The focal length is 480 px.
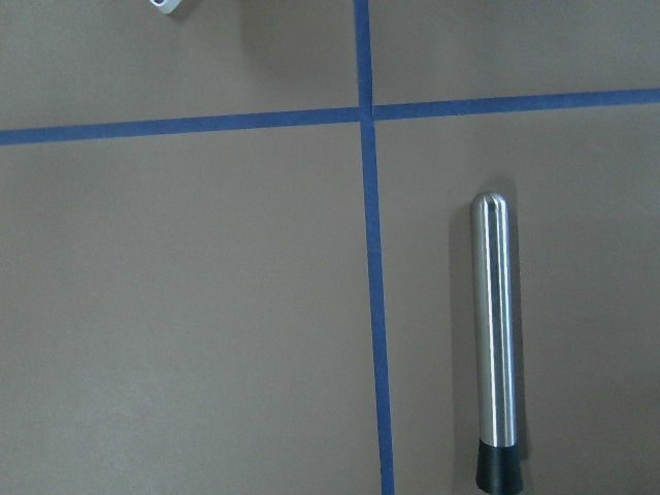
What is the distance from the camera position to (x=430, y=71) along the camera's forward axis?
1.058 feet

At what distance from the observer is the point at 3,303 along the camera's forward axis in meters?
0.343

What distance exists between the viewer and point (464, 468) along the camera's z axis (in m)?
0.358

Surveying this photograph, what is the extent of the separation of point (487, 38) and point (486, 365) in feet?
0.727

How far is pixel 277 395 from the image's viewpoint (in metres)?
0.351

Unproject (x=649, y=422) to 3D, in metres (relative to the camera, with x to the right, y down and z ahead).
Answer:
(0.236, 0.127, 0.353)

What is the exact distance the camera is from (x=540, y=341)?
1.135ft

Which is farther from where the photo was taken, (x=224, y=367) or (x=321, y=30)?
(x=224, y=367)

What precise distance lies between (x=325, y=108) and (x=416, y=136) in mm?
65

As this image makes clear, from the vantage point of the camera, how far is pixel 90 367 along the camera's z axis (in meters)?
0.349

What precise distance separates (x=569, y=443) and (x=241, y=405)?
24.5 centimetres

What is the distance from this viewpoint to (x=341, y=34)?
1.049 feet

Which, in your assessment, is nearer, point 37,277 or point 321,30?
point 321,30

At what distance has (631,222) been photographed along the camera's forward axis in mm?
335

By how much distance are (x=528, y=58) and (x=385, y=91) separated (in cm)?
9.8

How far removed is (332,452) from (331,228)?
0.166m

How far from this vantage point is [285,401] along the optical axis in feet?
1.152

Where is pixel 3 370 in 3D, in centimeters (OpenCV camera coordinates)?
(-23.9, 8.8, 35.0)

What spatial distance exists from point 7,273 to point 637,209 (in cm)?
44.7

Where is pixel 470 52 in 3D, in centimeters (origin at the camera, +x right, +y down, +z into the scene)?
(9.4, -13.3, 32.1)

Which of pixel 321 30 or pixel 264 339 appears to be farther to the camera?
pixel 264 339
